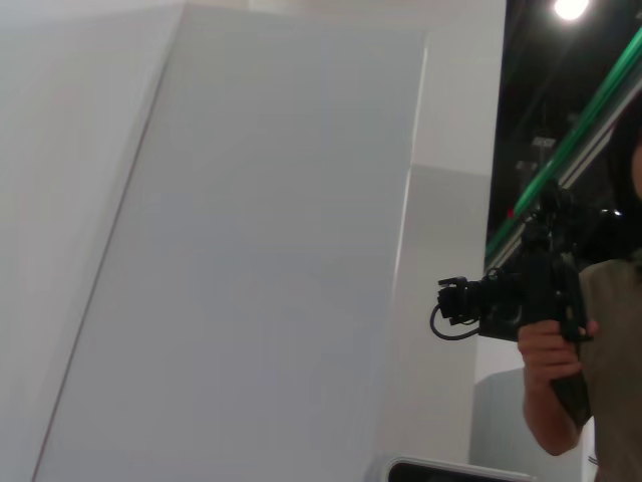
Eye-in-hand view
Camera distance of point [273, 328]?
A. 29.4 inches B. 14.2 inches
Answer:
A.
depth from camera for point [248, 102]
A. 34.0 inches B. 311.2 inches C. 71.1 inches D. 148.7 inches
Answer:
A.
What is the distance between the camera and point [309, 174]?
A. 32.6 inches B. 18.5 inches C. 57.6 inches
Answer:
A.
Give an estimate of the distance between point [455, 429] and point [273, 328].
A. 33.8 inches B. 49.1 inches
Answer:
B.
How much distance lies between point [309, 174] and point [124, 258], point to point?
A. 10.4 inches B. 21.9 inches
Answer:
A.
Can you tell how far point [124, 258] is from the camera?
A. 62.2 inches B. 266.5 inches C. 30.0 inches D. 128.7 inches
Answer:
C.
